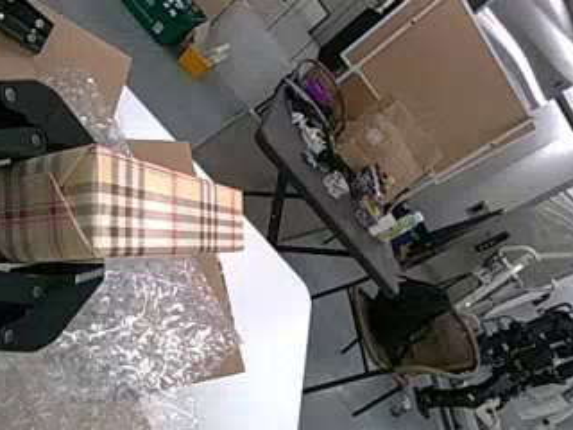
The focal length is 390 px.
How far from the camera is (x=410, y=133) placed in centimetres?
170.8

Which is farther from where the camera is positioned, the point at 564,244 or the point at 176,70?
the point at 564,244

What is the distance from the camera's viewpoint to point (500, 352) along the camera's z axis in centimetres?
267.5

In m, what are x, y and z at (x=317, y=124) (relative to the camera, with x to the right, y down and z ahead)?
(0.124, -0.367, 1.588)

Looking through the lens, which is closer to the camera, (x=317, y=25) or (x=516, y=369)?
(x=516, y=369)

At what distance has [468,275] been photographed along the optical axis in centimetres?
331.9

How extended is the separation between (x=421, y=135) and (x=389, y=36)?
1686 mm

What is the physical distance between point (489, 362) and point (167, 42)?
3.231 metres

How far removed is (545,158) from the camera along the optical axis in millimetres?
4296

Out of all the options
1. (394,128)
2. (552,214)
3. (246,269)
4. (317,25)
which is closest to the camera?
(246,269)

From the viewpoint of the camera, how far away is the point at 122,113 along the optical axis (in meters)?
0.546

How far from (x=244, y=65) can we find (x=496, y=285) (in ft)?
8.966

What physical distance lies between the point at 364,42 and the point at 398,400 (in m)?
2.626

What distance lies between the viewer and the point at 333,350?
2396 millimetres

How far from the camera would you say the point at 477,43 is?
2979 mm

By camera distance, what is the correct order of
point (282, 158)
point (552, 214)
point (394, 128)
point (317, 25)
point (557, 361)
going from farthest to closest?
point (317, 25) > point (552, 214) > point (557, 361) > point (394, 128) > point (282, 158)

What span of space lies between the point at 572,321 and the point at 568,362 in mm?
345

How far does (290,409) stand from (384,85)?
311.1 cm

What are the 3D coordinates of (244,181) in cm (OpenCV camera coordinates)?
(-22.3, -17.3, 202.6)

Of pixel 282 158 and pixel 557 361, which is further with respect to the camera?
pixel 557 361

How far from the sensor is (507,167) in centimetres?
462.4

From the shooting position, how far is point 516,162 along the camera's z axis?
14.931 feet

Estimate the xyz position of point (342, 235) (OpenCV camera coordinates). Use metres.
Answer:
(0.184, 0.068, 1.308)
